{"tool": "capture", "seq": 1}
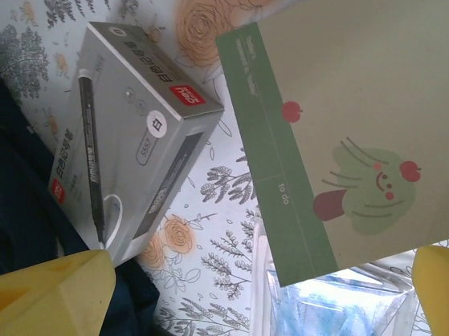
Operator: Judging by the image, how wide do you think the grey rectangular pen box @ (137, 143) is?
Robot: 0.089 meters
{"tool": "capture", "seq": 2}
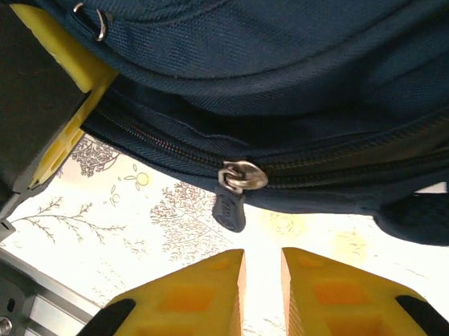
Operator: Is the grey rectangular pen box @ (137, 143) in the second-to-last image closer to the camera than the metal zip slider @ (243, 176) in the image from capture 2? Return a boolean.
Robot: False
